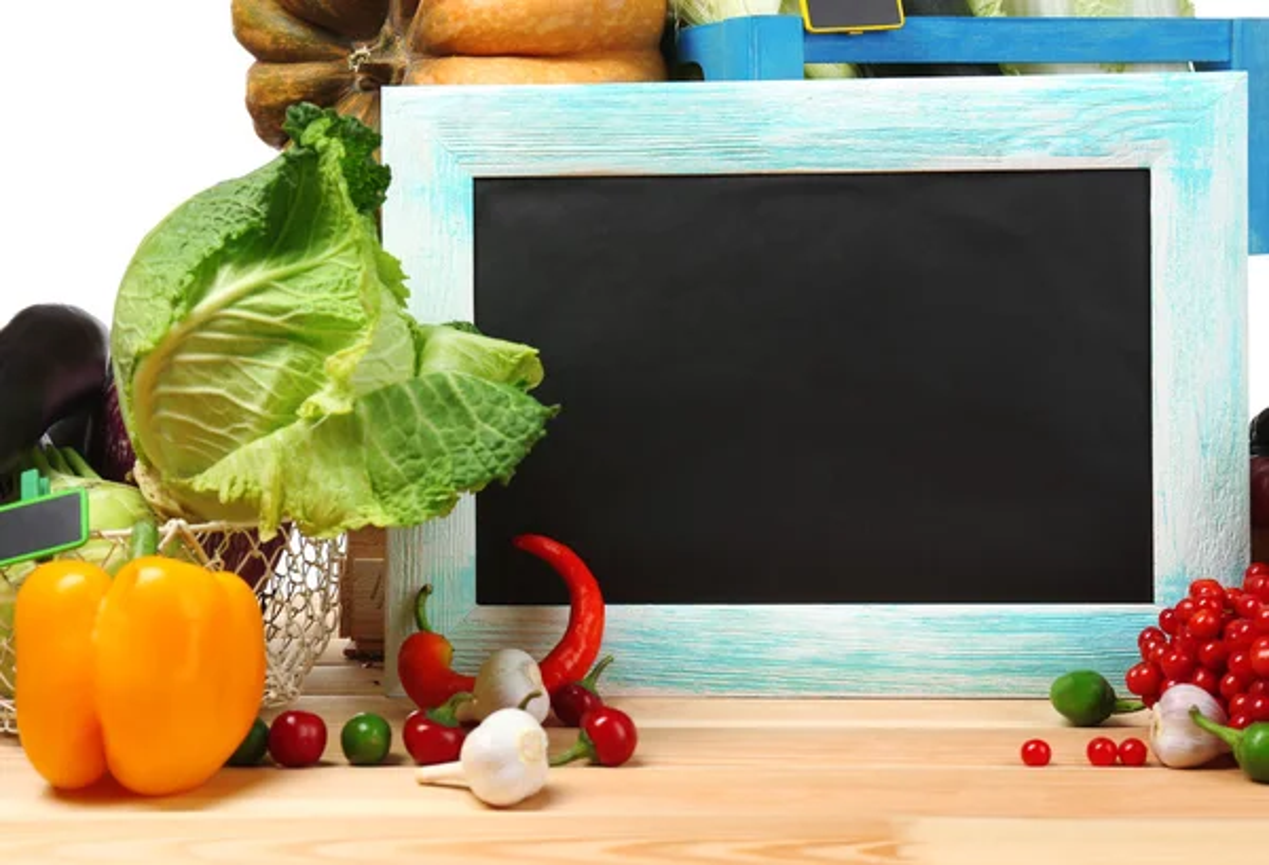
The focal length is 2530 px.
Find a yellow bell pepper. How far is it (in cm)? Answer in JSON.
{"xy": [136, 673], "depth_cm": 91.2}
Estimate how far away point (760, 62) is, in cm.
111.9
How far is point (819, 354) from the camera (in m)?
1.089
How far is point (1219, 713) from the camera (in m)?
0.978
